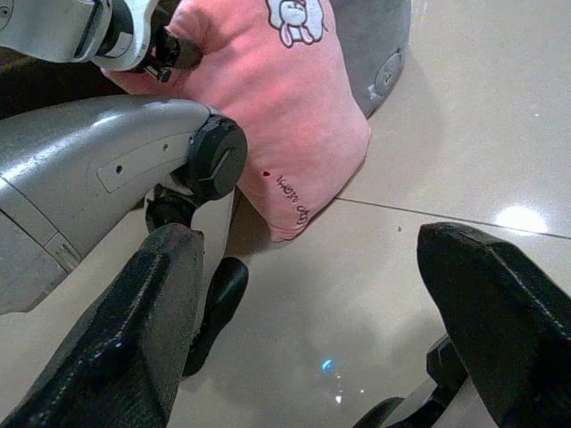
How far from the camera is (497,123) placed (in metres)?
0.626

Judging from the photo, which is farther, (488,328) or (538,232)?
(538,232)

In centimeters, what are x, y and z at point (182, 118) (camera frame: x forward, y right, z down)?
(31.9, -9.0, -8.2)

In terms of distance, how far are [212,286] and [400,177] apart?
14.35 inches

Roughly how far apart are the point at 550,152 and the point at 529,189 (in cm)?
8.0

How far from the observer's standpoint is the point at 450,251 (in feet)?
0.286

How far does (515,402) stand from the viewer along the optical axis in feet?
0.225

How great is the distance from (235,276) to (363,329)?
22.4cm

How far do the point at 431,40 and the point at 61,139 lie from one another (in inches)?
28.75

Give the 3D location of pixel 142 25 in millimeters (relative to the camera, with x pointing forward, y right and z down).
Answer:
(267, -105, -137)

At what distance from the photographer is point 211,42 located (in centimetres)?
35.7

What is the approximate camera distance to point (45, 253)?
21.5 centimetres

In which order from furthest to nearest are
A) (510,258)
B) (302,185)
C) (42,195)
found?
1. (302,185)
2. (42,195)
3. (510,258)

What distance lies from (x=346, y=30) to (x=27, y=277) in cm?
49.4

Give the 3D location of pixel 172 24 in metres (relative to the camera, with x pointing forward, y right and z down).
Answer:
(0.325, -0.101, -0.168)

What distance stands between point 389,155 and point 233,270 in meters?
0.337

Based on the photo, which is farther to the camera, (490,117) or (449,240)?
(490,117)

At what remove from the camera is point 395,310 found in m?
0.540

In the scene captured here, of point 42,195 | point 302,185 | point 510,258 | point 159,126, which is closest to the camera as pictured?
point 510,258

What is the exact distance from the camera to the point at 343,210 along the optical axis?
2.018 ft

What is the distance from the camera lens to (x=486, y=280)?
7.3 cm

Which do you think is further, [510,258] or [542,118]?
[542,118]

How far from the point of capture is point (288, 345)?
56.2cm
